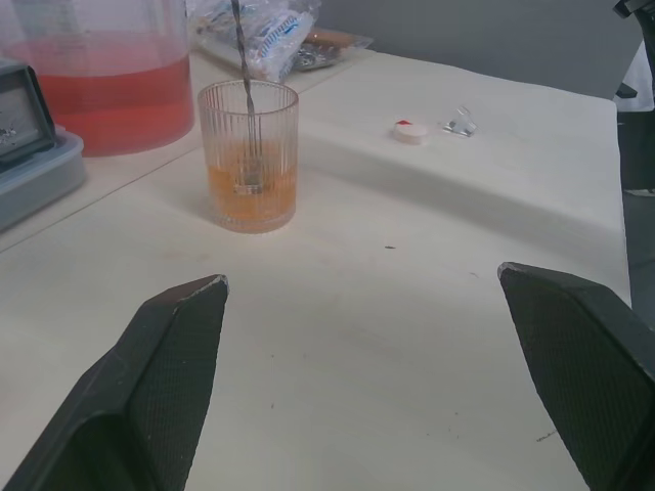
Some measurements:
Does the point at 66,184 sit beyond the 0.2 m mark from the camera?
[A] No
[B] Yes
B
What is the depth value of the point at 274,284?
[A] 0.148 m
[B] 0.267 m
B
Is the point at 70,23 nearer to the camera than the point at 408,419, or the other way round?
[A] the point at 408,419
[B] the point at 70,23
A
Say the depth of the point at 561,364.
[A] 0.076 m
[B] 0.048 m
A
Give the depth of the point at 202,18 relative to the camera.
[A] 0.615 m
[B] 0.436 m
A
